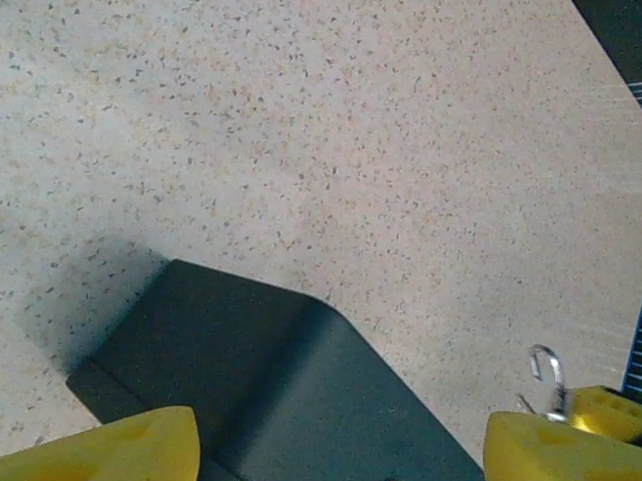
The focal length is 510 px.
measured depth of the surface at (337, 383) ... 172 mm
the surface at (420, 464) distance from the surface at (329, 267) ... 149 mm
the surface at (420, 464)/the surface at (78, 479) closer to camera ... the surface at (78, 479)
the surface at (95, 373) depth from viewpoint ... 220 mm
proximity winner the surface at (329, 267) vs the surface at (38, 365) ... the surface at (38, 365)
